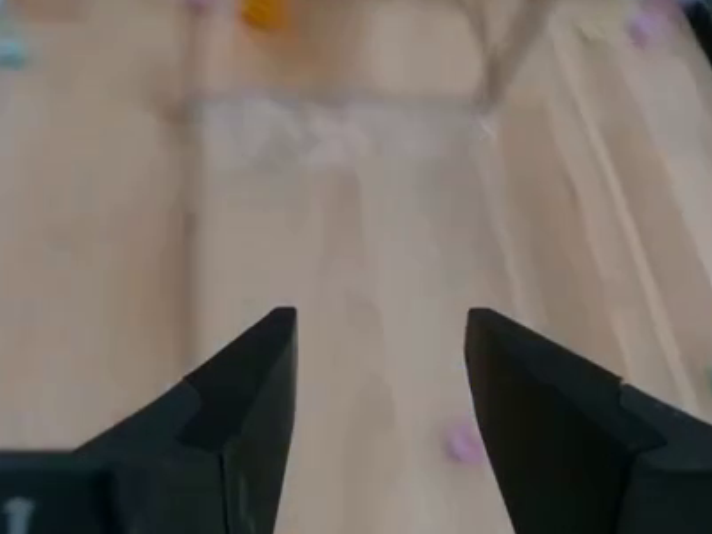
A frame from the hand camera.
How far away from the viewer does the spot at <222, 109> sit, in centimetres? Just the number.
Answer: 37.2
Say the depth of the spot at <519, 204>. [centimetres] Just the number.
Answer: 44.3
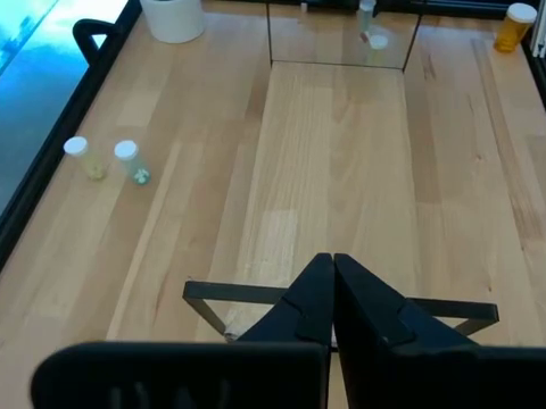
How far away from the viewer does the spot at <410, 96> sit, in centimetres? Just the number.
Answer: 57.6
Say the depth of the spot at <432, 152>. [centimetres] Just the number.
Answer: 51.4
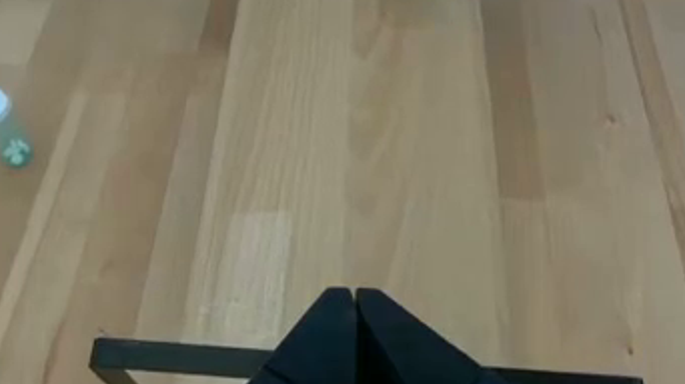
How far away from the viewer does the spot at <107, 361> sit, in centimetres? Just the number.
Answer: 21.8
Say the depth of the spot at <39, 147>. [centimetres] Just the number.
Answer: 48.4
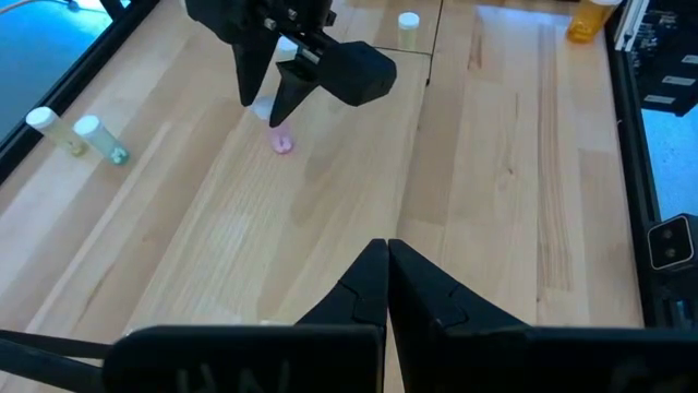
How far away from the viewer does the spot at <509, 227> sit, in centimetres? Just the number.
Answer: 37.2
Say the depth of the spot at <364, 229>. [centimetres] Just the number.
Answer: 32.8
